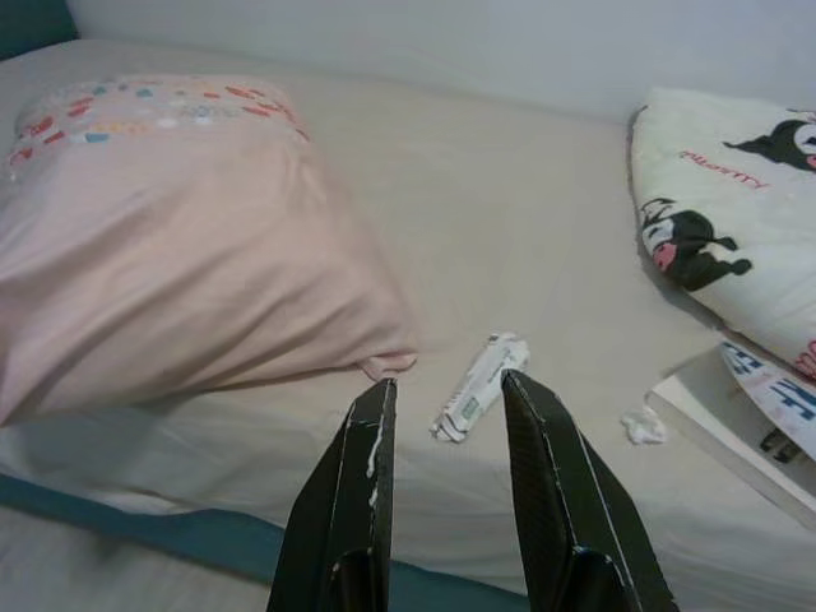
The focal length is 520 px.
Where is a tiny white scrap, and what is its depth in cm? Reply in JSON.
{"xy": [643, 425], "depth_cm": 45.5}
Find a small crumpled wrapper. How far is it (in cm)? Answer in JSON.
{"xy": [478, 385], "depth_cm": 47.8}
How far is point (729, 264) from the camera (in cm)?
54.6
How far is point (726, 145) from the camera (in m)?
0.843
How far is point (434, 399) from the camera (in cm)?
47.3
